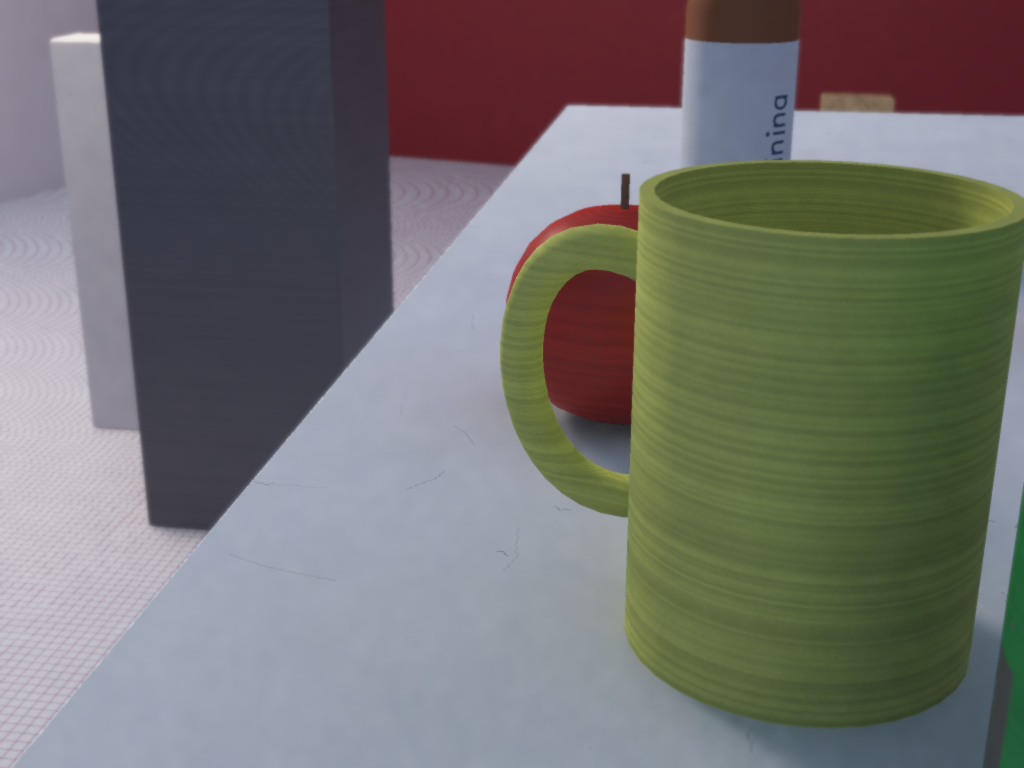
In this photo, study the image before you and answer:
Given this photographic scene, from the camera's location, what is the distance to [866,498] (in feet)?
0.787

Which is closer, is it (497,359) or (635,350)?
(635,350)

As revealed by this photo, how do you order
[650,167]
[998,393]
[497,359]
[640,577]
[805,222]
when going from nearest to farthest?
[998,393], [640,577], [805,222], [497,359], [650,167]

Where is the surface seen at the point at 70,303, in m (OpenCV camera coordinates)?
(-0.924, -0.169, 2.775)

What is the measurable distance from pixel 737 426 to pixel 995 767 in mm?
72

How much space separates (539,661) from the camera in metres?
0.279

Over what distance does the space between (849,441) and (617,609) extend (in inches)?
3.30

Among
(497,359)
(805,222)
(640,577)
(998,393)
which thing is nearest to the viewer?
(998,393)

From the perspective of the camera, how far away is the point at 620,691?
0.881 feet

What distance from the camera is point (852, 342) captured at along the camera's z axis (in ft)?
0.754

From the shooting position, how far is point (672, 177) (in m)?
0.276

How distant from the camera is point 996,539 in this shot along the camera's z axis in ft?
1.093

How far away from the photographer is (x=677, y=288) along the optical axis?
0.802ft

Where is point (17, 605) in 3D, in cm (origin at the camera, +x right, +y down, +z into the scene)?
(-58.9, 26.4, 157.9)

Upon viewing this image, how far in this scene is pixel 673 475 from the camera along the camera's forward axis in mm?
256

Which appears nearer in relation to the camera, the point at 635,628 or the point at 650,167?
the point at 635,628

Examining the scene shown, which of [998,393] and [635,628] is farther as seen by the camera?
[635,628]

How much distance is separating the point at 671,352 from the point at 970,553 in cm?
7.1

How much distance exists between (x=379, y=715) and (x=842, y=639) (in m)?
0.091

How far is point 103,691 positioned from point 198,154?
1395mm

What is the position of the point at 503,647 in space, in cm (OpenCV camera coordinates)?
(-0.2, 5.6, 28.4)

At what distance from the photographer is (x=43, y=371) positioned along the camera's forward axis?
7.776 feet
